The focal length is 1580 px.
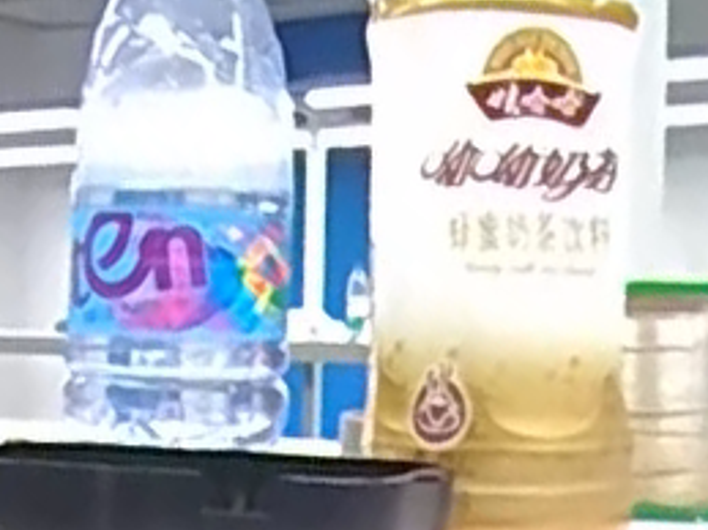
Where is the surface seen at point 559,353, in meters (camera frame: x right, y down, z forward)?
(0.047, 0.021, 0.365)

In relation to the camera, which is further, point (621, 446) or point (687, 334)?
point (687, 334)

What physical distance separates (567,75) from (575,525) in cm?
10.5

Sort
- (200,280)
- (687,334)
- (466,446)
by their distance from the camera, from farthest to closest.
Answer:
(200,280) > (687,334) > (466,446)

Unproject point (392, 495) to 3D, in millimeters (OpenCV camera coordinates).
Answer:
(8, 47, 317)

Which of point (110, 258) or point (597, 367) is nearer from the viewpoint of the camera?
point (597, 367)

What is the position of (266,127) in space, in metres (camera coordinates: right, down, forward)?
(-0.040, -0.063, 0.726)

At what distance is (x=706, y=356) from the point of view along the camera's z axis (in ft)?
1.566

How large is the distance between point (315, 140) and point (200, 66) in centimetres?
7.4

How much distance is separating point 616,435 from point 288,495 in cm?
9.5

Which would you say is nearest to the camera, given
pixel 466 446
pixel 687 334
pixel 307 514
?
pixel 307 514

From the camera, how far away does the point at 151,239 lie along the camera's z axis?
652mm

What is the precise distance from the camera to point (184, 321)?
25.56 inches

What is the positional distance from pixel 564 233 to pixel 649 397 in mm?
131

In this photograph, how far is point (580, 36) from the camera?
0.368 metres

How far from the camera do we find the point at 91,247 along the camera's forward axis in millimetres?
656

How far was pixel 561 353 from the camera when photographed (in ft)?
1.200

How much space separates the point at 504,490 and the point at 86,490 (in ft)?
0.319

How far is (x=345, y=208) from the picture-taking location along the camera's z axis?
754mm

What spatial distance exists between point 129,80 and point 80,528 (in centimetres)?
38.8

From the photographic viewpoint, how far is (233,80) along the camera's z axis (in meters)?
0.706

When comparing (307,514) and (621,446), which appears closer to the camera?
(307,514)

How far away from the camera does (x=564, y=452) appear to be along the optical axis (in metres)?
0.364
